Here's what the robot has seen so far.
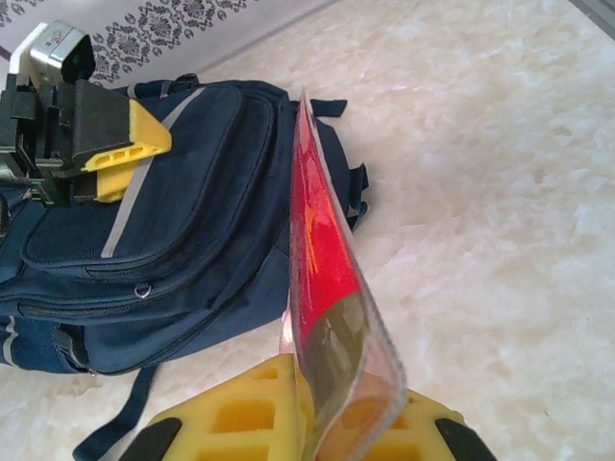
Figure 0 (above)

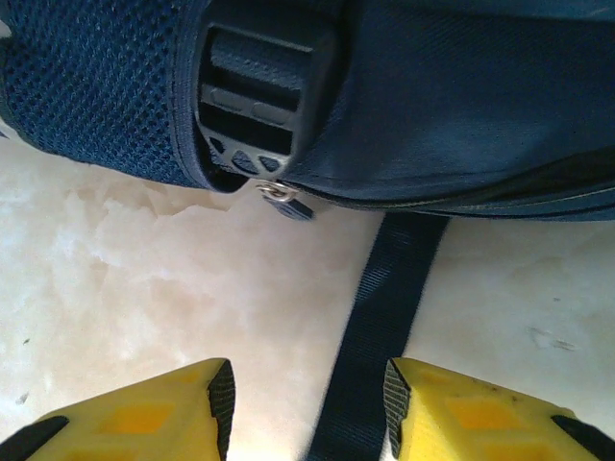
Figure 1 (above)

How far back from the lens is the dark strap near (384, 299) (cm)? 15.0cm
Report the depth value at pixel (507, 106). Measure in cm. 7.8cm
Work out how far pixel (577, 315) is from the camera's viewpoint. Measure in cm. 13.6cm
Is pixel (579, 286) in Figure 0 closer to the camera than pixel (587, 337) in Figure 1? no
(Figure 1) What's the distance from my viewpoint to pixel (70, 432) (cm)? 6.0cm
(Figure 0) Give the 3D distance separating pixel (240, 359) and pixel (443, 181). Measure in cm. 24.1cm
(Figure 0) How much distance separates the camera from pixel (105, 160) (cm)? 26.6cm
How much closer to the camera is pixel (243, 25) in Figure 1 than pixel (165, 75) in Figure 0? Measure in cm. 54.5cm
